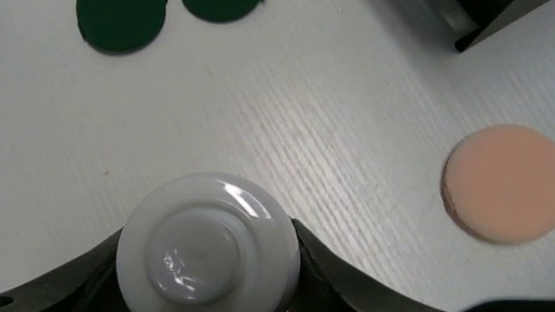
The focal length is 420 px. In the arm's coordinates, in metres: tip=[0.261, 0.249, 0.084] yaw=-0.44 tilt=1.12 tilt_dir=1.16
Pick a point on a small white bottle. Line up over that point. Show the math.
Small white bottle: pixel (207, 260)
Where the gripper would land: (217, 228)
Error right in the image: about 0.005 m, ignoring height (the point only appears left of the landing spot because of the viewpoint)
Error up in the image: about -0.014 m
Image right, in the arm's axes = (cos(yaw), sin(yaw)) = (cos(-0.44), sin(-0.44)) = (0.905, -0.426)
Image up, in the arm's axes = (-sin(yaw), cos(yaw)) = (0.426, 0.905)
Move = error right * image right + error up * image up = 0.005 * (0.905, -0.426) + (-0.014) * (0.426, 0.905) = (-0.001, -0.015) m
Target = tip + move = (0.261, 0.249) + (-0.001, -0.015) = (0.260, 0.234) m
Length of the move = sqrt((-0.001)^2 + (-0.015)^2) = 0.015 m
Lined up already (within 0.02 m)? 0.015 < 0.02, so yes
